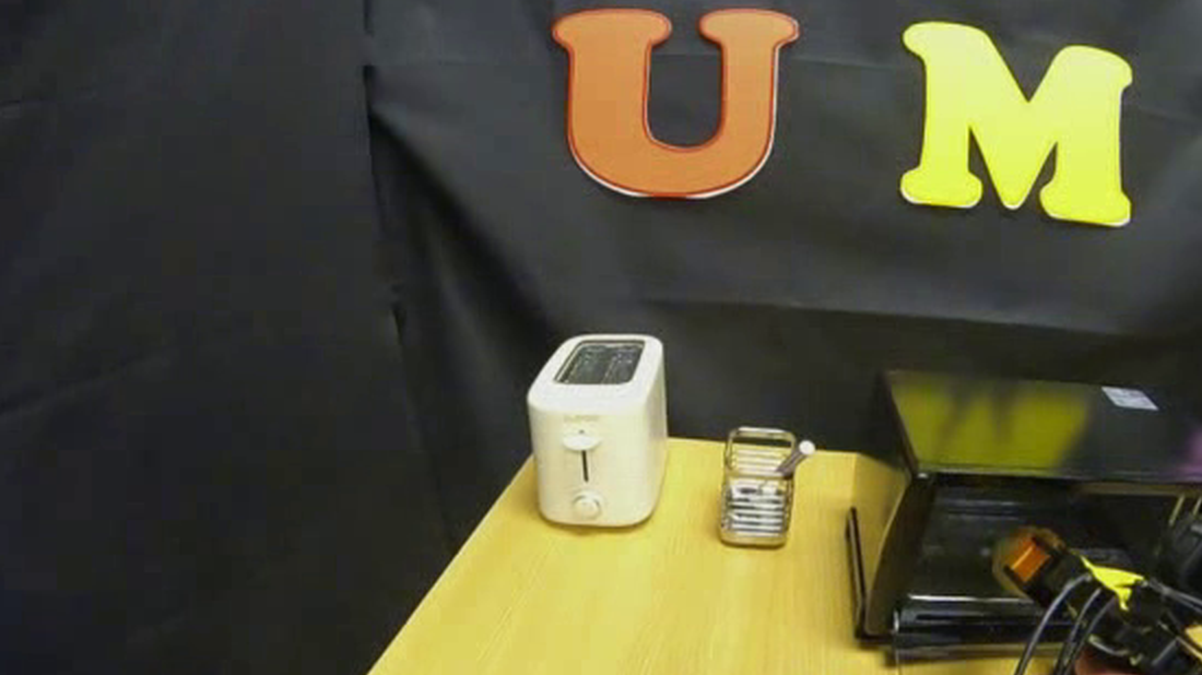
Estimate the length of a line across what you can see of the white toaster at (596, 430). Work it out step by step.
Real size ≈ 12.4 cm
Endpoints: (531, 434), (664, 427)
Apparent size = √((664 − 531)² + (434 − 427)²) = 133 px
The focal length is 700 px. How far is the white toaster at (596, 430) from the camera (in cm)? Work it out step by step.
Distance = focal length × real size ÷ apparent size = 700 × 12.4 ÷ 133 = 65.3 cm
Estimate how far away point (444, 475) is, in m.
1.01
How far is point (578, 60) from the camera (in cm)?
76.7
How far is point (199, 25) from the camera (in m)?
0.47
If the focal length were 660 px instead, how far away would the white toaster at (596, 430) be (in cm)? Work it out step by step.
Distance = focal length × real size ÷ apparent size = 660 × 12.4 ÷ 133 = 61.5 cm
